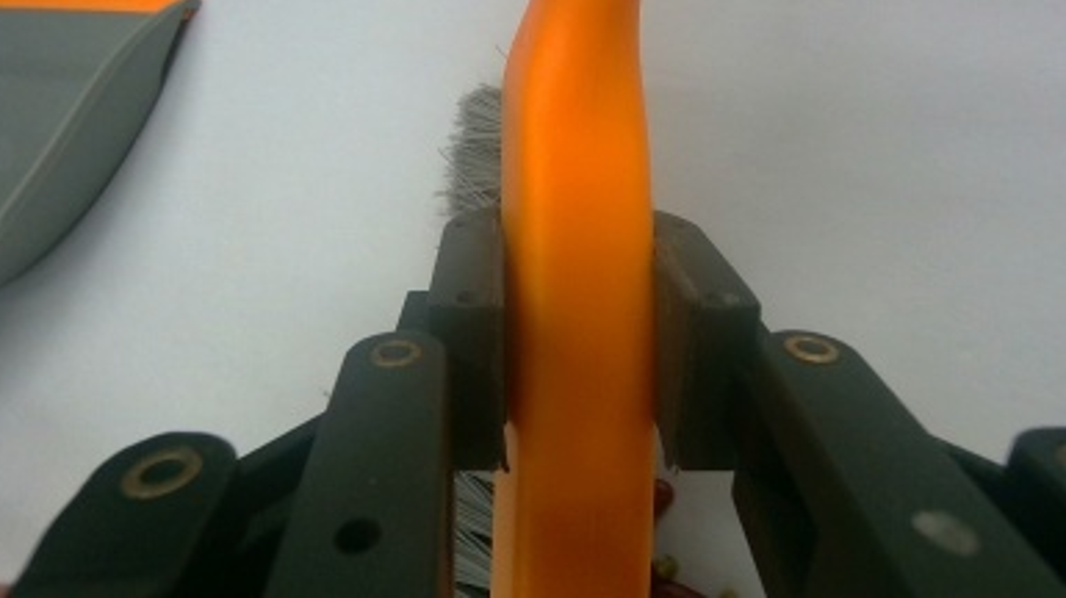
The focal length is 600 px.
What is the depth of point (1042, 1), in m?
0.12
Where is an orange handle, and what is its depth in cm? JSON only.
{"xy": [574, 502], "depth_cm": 8.3}
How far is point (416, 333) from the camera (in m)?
0.08
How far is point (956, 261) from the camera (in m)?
0.12
